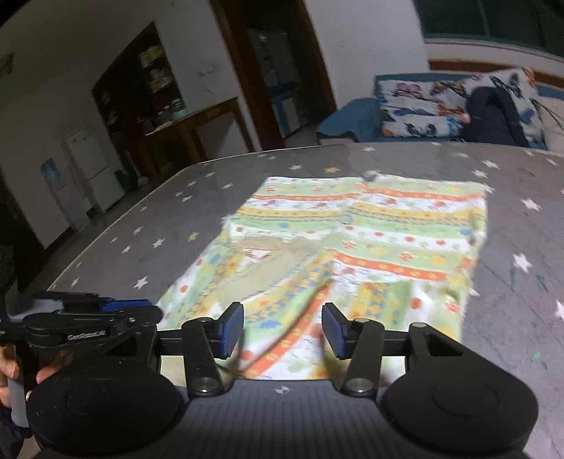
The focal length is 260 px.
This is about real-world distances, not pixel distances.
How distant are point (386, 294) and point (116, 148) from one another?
15.494ft

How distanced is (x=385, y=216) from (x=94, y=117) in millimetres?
4907

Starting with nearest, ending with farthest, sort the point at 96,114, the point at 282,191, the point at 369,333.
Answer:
the point at 369,333
the point at 282,191
the point at 96,114

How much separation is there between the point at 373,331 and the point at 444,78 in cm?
183.9

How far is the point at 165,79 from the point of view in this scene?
8.423 feet

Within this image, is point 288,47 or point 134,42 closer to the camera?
point 134,42

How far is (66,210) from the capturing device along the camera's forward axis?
3.047 m

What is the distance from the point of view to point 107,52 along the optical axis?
246.0 centimetres

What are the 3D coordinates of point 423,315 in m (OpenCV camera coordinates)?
(0.094, 0.050, 0.152)

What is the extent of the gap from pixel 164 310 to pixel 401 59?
2.056 m

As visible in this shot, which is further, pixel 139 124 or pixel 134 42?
pixel 139 124

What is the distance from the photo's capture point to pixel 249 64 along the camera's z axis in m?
2.111

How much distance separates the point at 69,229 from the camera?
3.246 m

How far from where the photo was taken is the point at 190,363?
0.205 feet

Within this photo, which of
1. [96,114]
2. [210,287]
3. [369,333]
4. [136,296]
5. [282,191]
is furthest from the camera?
[96,114]

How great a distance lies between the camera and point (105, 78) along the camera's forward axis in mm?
2830

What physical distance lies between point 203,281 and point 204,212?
20.3 cm

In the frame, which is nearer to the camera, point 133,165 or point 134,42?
point 134,42

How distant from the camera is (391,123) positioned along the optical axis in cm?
145.0

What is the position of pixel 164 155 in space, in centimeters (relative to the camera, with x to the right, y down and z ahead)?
(-144.4, -103.4, 282.9)

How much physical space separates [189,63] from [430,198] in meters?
2.935

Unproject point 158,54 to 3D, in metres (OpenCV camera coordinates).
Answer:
(-1.527, -2.262, 2.311)

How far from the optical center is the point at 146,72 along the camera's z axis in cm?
258.0
